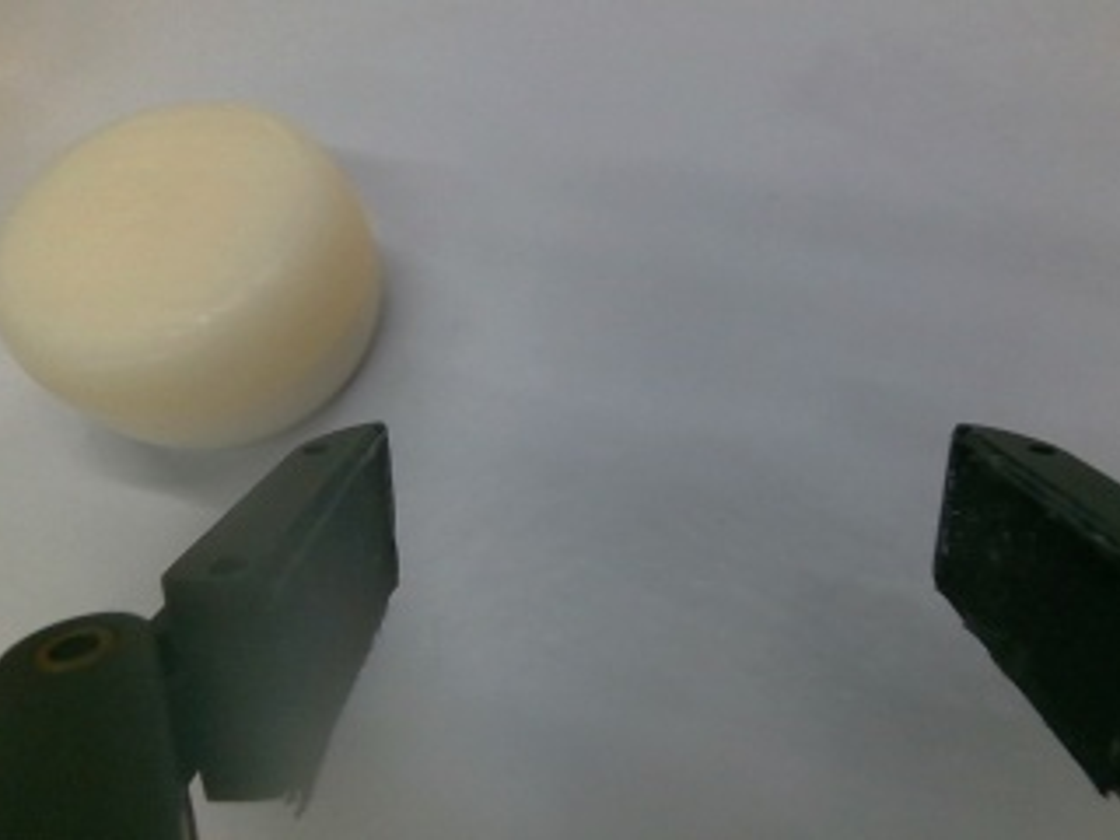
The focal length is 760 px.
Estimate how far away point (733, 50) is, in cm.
19.1
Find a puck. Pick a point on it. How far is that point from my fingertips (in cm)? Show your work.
Where the fingertips would meet: at (657, 463), depth: about 11.2 cm
Puck: at (187, 267), depth: about 13.3 cm
Ahead = object depth - fingertip depth = 13.3 - 11.2 = 2.1 cm
Right of the fingertips: about -8.1 cm
Down from the fingertips: about -3.3 cm
Straight-line distance = sqrt(ahead^2 + right^2 + down^2) = sqrt(2.1^2 + (-8.1)^2 + (-3.3)^2) = 9.0 cm
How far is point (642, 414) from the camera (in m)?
0.152
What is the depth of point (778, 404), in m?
0.151
